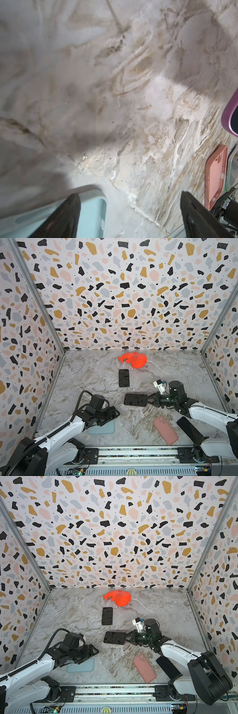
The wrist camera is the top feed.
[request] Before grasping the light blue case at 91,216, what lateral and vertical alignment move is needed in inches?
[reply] Left: 1.4 inches and down: 1.4 inches
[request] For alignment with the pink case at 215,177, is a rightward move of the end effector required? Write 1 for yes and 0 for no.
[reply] 1
